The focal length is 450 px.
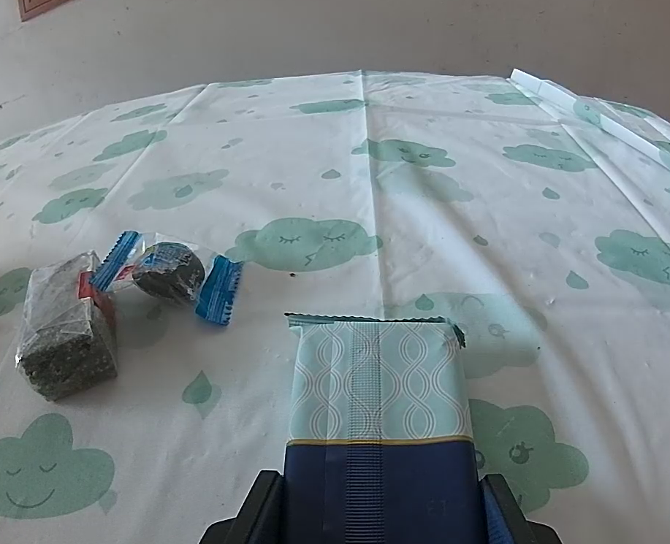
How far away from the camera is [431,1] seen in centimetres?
93.4

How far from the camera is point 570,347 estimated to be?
0.513 ft

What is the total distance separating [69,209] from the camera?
0.279 meters

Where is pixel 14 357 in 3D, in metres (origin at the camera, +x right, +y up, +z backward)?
(-0.153, -0.030, -0.172)

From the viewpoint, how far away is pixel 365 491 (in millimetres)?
100

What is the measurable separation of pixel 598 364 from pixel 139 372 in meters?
0.177

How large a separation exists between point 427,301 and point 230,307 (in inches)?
3.17

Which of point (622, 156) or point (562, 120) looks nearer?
point (622, 156)

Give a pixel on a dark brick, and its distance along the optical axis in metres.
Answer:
[67, 340], 0.141 metres

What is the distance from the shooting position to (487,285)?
18.5 centimetres

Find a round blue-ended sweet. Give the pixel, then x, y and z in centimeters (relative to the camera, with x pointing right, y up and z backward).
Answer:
[169,273], at (-6.6, 0.2, -17.3)

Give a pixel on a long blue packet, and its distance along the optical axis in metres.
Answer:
(381, 493), 0.099 metres

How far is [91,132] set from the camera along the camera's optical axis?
1.393 feet

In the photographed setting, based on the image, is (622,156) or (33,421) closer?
(33,421)

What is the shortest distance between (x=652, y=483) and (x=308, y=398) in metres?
0.116

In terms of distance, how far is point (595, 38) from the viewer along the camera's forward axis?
2.975ft

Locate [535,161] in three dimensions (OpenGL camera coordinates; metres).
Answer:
(0.137, 0.084, -0.290)

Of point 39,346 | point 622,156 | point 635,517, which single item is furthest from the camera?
point 622,156

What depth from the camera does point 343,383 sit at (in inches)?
5.05

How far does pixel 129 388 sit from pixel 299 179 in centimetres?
16.2
